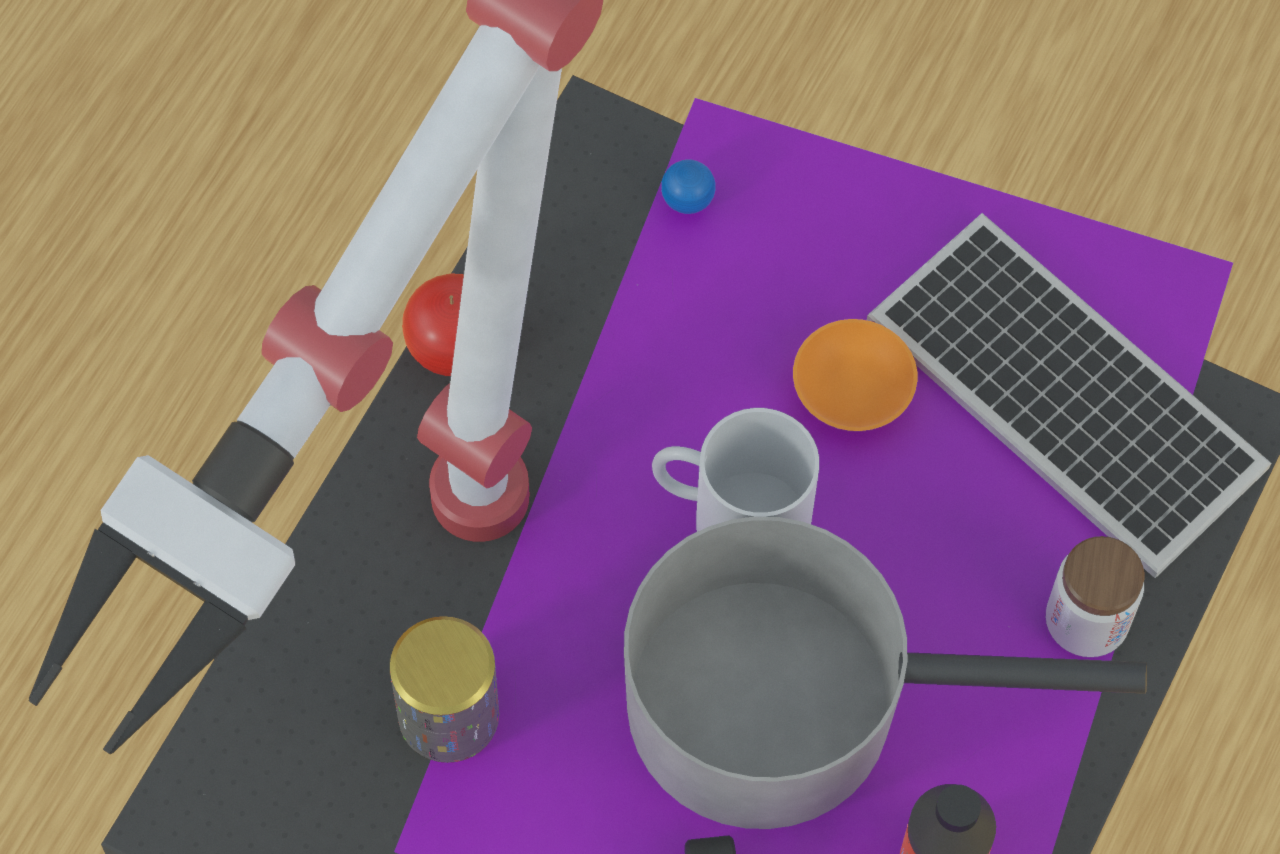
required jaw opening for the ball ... 0.04 meters
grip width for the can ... 0.07 meters
